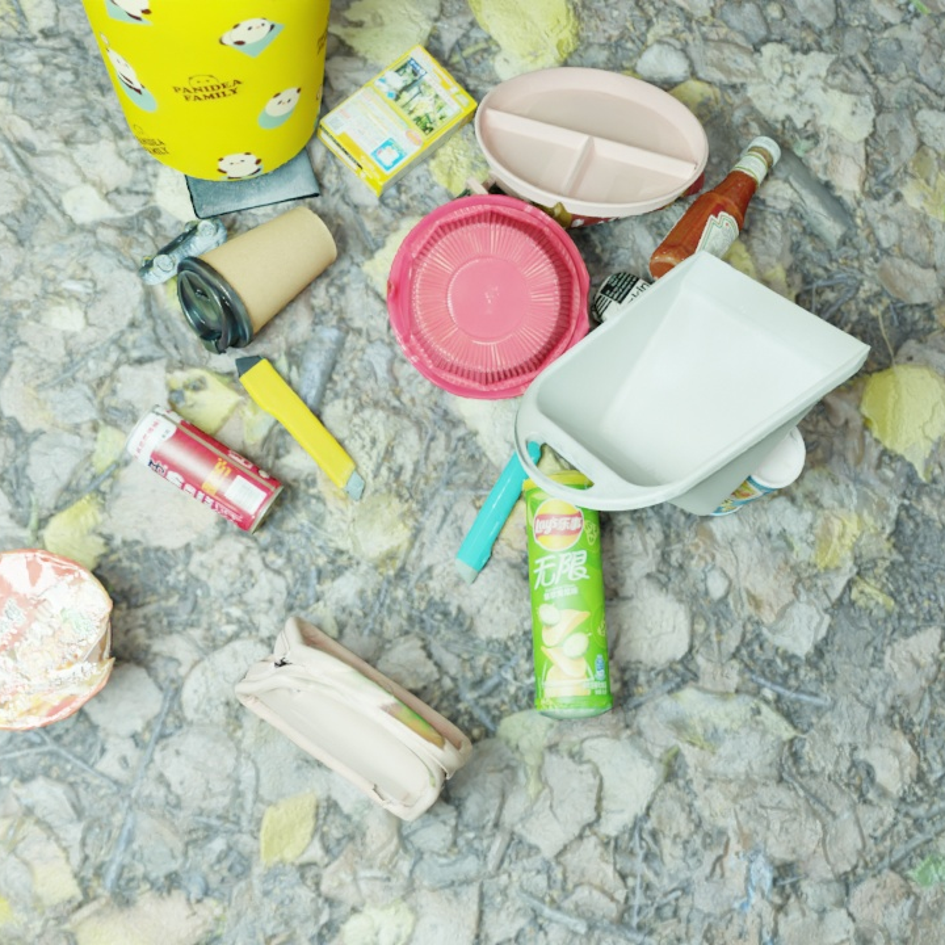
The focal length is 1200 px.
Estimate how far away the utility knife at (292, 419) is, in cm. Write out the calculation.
Opposite edges: (241, 358), (361, 496)
True size parallel to the image plane ≈ 16.7 cm
Size in pixels = √((361 − 241)² + (496 − 358)²) = 183 px
Distance from the camera = focal length × true size / size in pixels = 1200 × 16.7 / 183 = 109.5 cm
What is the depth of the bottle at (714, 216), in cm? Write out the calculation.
Opposite edges: (769, 137), (656, 279)
True size parallel to the image plane ≈ 18.6 cm
Size in pixels = √((769 − 656)² + (279 − 137)²) = 181 px
Distance from the camera = focal length × true size / size in pixels = 1200 × 18.6 / 181 = 123.3 cm
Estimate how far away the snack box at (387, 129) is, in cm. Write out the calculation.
Opposite edges: (344, 164), (450, 73)
True size parallel to the image plane ≈ 13.7 cm
Size in pixels = √((450 − 344)² + (164 − 73)²) = 140 px
Distance from the camera = focal length × true size / size in pixels = 1200 × 13.7 / 140 = 117.4 cm
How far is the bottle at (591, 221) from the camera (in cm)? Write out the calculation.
Opposite edges: (543, 210), (704, 183)
True size parallel to the image plane ≈ 16.4 cm
Size in pixels = √((704 − 543)² + (210 − 183)²) = 163 px
Distance from the camera = focal length × true size / size in pixels = 1200 × 16.4 / 163 = 120.7 cm
